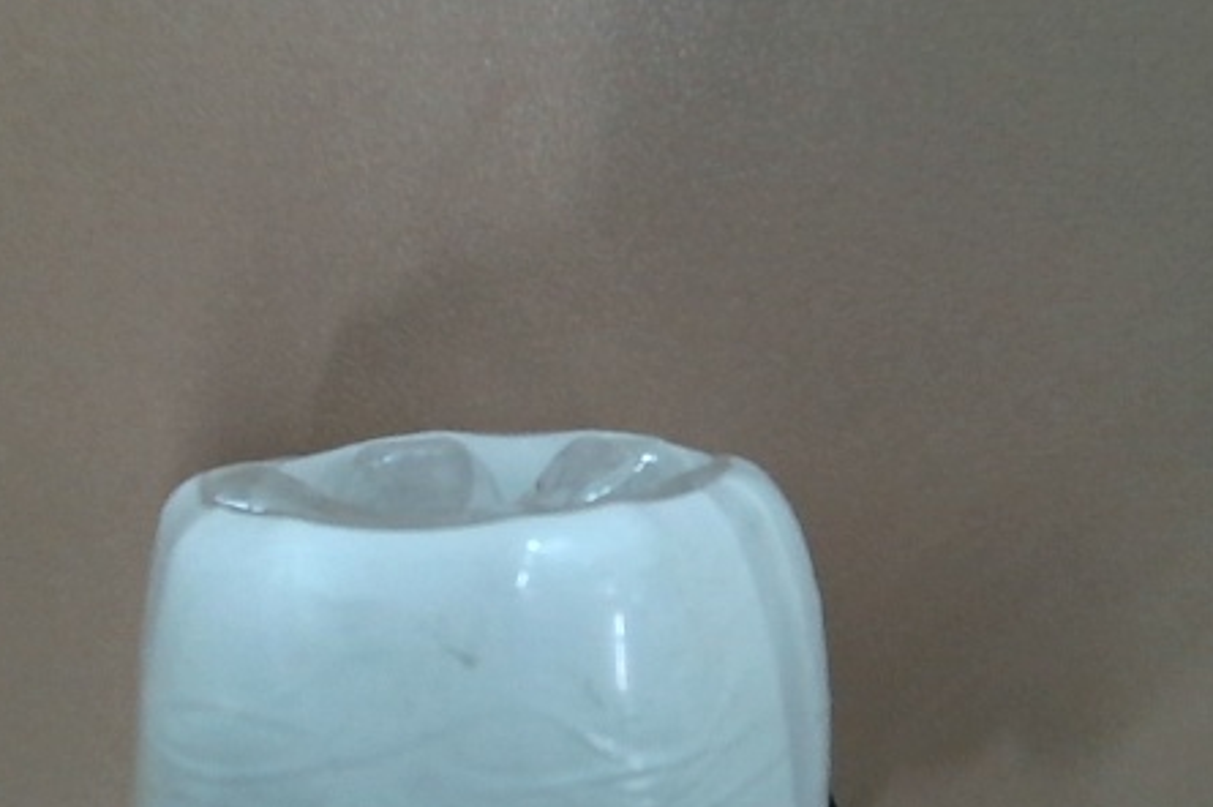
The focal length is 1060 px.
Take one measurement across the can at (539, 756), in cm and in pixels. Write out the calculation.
True span ≈ 8.3 cm
Opposite edges: (137, 756), (830, 756)
Span in the image = 830 - 137 = 693 px
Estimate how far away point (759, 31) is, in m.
0.143
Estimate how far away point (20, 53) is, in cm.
14.8
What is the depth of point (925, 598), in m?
0.152
